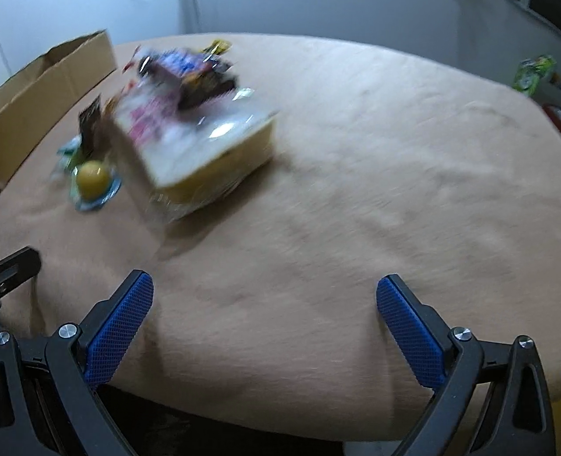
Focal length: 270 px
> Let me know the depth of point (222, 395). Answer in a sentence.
Relative to the camera, point (222, 395) sits at a depth of 9.7 centimetres.
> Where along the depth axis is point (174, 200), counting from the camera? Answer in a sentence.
From the viewpoint of this photo, point (174, 200) is 13.1 centimetres away.
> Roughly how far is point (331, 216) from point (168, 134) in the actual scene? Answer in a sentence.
The distance of point (331, 216) from point (168, 134) is about 10.3 centimetres.
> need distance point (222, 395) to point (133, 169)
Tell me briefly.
Straight-line distance, point (222, 395) to point (133, 169): 14.1 centimetres.
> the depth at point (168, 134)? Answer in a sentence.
Point (168, 134) is at a depth of 13.8 centimetres.
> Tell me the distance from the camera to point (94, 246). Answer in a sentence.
Along the camera's viewing axis, point (94, 246) is 13.3 centimetres out.
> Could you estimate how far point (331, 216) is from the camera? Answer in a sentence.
The distance between the lens and point (331, 216) is 14.8 centimetres.
